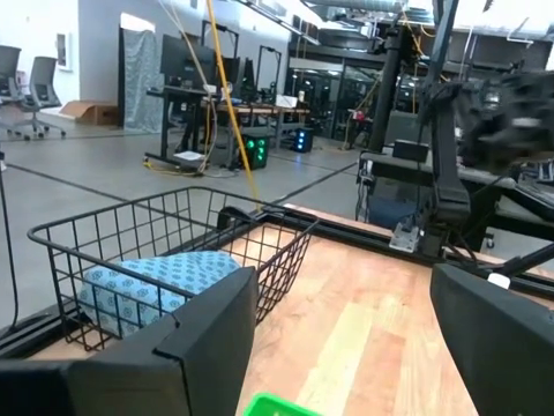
Point 330,398 lies at roughly 38 cm from the camera.
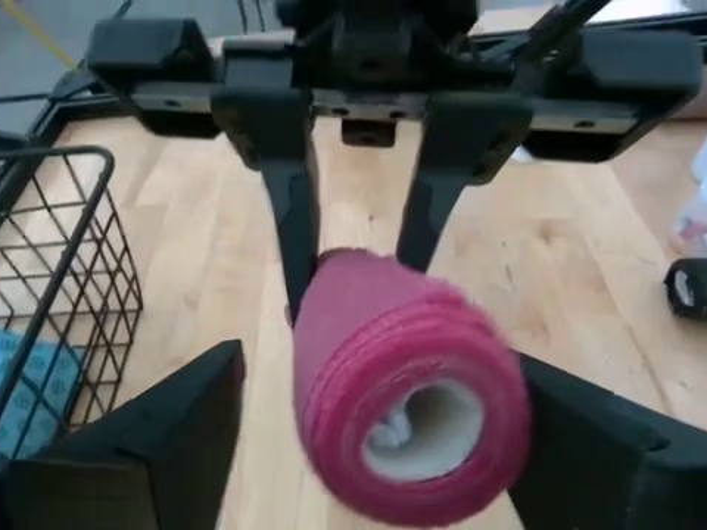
Point 508,452 lies at roughly 8 cm from the camera.
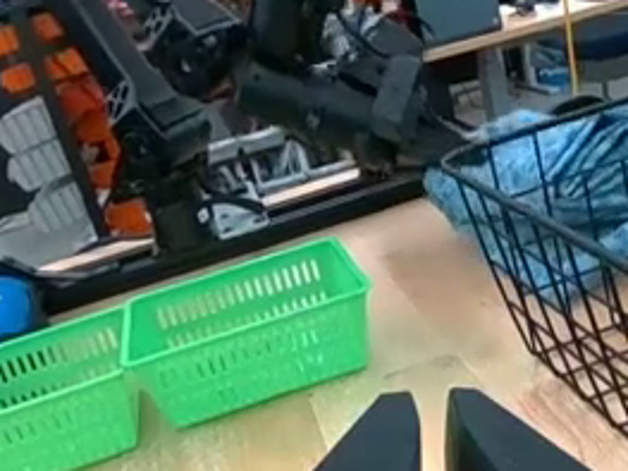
Point 311,17 lies at roughly 59 cm from the camera.
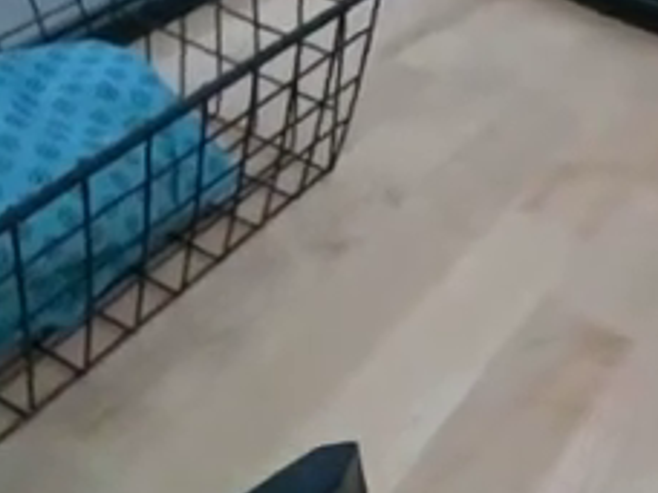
Point 477,131 lies at roughly 55 cm from the camera.
